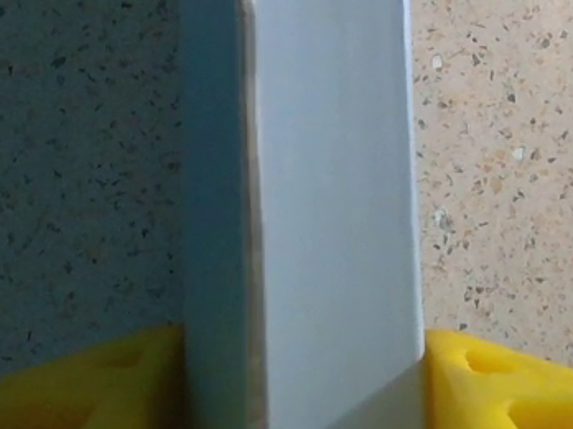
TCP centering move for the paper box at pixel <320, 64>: Right by 0.2 cm, then up by 4.5 cm.
